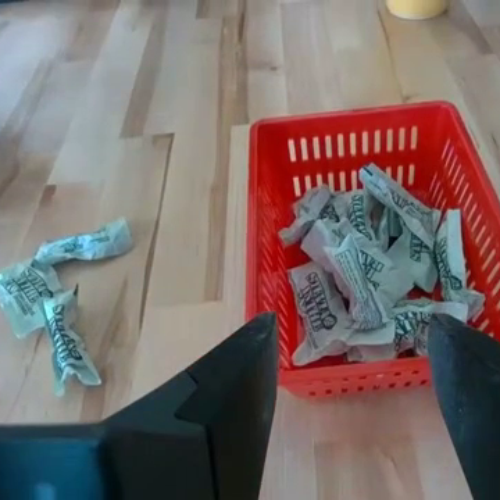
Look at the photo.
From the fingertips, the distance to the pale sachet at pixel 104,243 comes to 20.8 cm.
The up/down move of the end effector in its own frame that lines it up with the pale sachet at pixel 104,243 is 2.9 cm down.
